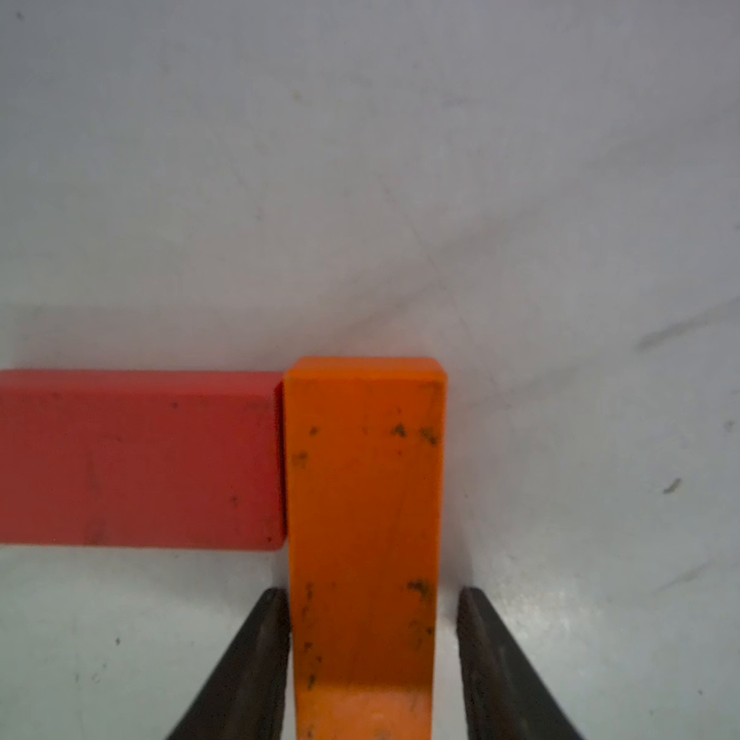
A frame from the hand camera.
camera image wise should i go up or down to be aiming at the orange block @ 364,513 Up
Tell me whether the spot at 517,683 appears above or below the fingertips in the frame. Below
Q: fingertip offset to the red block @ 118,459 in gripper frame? Left: 4.2 centimetres / up: 4.4 centimetres / back: 0.6 centimetres
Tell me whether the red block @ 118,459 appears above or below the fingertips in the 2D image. Above
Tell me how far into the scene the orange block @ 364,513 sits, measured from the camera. 7.3 centimetres
